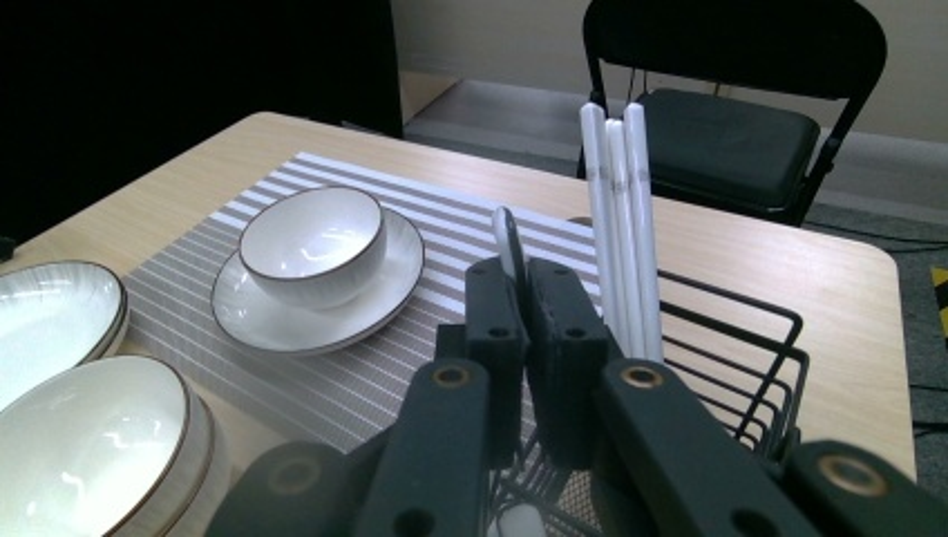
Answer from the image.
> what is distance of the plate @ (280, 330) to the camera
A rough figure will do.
40 cm
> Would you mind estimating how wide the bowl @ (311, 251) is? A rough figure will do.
11 cm
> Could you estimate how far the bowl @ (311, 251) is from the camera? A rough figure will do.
39 cm
